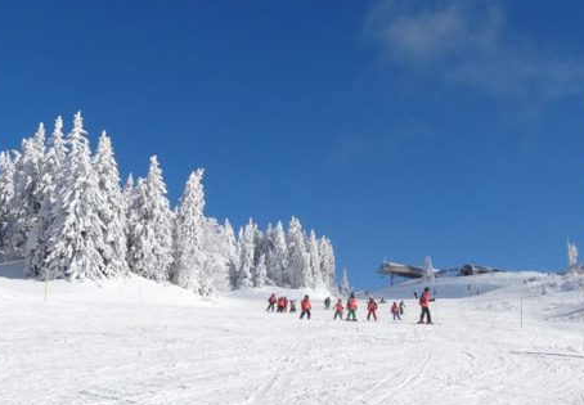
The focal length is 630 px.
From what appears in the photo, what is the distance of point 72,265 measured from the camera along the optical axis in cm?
5130

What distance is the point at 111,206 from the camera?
5640 centimetres

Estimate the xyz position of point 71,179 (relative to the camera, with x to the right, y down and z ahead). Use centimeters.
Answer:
(-1735, -152, 5383)

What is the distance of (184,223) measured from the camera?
70134 mm

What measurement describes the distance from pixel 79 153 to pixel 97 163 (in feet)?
7.33

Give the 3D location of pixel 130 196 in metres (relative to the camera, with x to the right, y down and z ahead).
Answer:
(-16.14, -0.30, 67.63)

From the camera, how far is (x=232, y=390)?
11.0 m

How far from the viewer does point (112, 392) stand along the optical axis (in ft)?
34.9

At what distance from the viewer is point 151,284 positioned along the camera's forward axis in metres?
56.2

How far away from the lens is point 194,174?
75864 millimetres

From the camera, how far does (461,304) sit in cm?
6513

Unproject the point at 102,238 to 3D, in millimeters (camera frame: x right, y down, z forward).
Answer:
(-15080, 3169, 53373)

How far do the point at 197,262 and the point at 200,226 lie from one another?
15.3 ft

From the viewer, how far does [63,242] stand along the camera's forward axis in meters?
51.5

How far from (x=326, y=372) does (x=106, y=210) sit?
4491 cm
